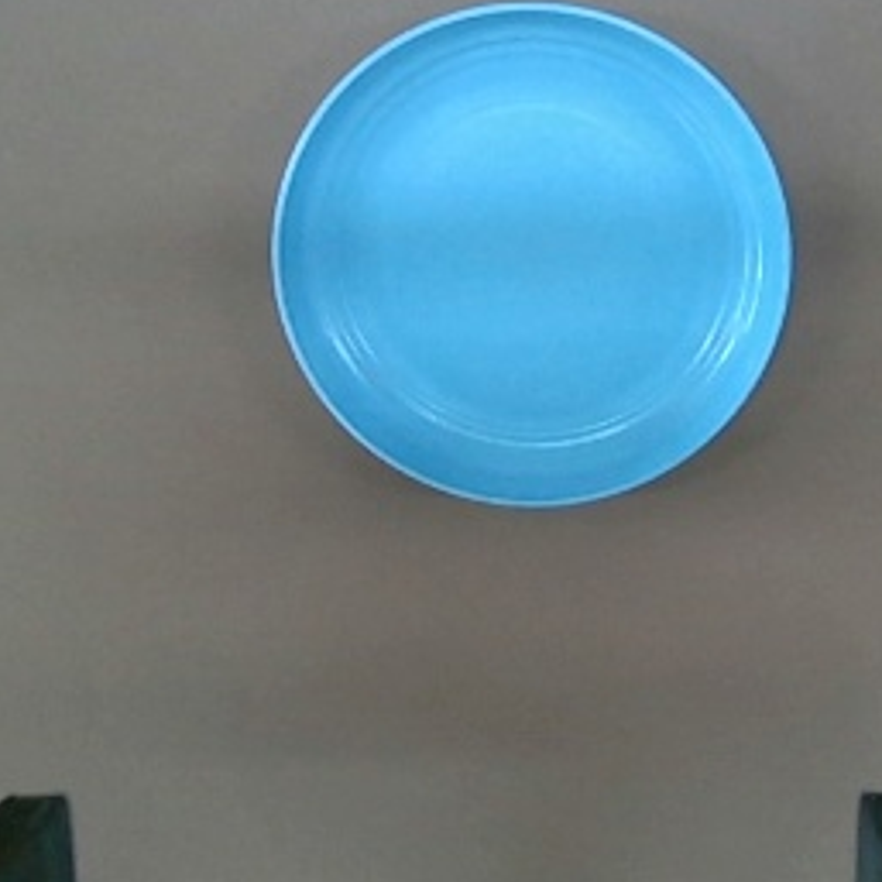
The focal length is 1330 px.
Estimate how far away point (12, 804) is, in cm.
15.0
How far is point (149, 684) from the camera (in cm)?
58.2
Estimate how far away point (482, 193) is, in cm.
51.8
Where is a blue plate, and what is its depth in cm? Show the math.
Location: (530, 211)
Edge pixels: (276, 255), (787, 255)
Span in pixels = 787 - 276 = 511 px
Actual span ≈ 19.4 cm
Depth = focal length × actual span / span in pixels = 1330 × 19.4 / 511 = 50.5 cm
